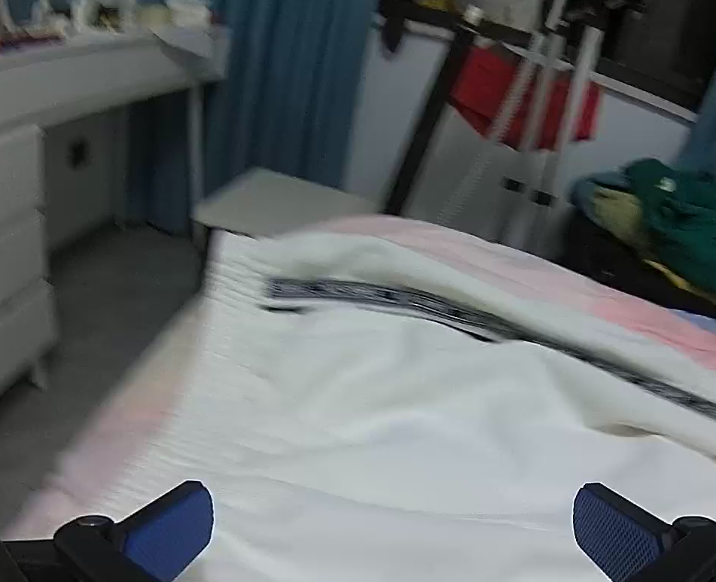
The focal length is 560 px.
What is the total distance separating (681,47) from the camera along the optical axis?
5.844 feet

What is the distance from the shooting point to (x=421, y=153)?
1.144m

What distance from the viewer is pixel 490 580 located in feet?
0.834

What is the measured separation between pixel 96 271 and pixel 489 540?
1919mm

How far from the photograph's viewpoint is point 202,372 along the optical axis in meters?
0.373

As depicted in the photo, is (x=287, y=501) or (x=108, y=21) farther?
(x=108, y=21)

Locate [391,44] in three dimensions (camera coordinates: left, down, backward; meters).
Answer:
(-0.109, -0.895, -1.920)

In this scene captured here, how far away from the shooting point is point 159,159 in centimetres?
215.1

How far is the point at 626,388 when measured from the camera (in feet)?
1.393

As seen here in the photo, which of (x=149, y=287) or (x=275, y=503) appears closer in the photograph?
(x=275, y=503)

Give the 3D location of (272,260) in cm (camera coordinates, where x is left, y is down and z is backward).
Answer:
(6.9, -2.5, -45.5)

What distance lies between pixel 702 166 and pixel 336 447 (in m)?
1.909

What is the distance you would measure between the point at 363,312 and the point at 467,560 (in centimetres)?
23.3

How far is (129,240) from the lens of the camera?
2.132 meters

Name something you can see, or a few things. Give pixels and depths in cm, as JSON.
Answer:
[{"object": "drying rack", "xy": [546, 107], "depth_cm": 143.0}]

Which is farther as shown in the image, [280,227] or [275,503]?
[280,227]

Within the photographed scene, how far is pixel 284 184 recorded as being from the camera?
5.289 ft

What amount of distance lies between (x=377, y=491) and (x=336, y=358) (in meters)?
0.123
